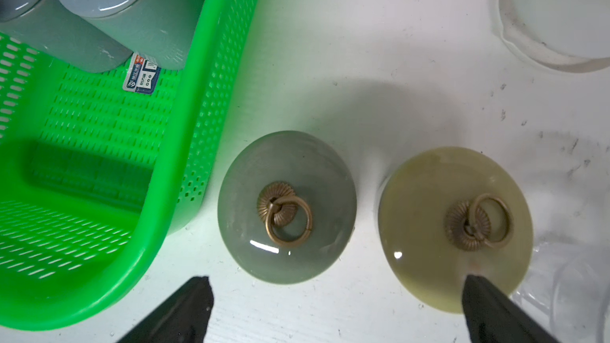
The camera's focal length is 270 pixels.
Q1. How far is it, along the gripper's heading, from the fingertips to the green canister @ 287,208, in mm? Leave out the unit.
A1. 45

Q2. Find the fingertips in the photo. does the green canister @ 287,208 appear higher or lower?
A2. higher

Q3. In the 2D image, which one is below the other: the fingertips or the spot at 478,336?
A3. the spot at 478,336

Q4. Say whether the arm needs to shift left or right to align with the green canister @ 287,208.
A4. left

